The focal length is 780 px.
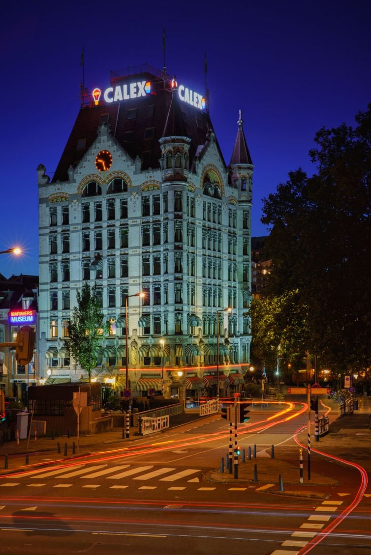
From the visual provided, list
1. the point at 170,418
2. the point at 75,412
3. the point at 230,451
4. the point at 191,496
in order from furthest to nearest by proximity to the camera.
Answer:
1. the point at 170,418
2. the point at 75,412
3. the point at 230,451
4. the point at 191,496

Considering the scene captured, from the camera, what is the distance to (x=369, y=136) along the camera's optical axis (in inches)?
1660

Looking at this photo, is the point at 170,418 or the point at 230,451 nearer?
the point at 230,451

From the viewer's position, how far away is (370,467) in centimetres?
3266

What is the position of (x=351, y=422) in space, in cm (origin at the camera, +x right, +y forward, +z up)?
(1176, 5531, -1029)

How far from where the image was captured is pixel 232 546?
1783 cm

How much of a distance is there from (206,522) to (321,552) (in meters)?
4.27

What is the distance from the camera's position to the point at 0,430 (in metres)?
44.4

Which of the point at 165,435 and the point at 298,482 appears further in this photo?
the point at 165,435

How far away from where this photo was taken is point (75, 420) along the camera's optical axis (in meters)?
48.0

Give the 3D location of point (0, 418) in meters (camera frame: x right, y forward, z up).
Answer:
(-6.16, 25.95, -4.71)

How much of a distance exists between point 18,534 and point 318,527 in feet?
24.8

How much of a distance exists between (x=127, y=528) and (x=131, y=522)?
2.59 feet

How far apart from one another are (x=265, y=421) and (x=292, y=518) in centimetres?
3798

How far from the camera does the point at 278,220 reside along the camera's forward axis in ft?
168

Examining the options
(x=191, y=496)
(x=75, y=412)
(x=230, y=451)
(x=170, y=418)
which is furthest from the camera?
(x=170, y=418)

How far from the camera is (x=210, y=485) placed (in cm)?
2758

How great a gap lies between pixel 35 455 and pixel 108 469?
7020 mm

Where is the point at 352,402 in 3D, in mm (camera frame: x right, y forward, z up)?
(13995, 65438, -10563)

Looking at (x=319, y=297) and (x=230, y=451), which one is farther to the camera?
(x=319, y=297)

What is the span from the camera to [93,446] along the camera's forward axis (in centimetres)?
4338

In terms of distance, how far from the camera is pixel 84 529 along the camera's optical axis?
19953mm

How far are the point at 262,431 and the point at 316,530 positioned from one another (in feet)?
105
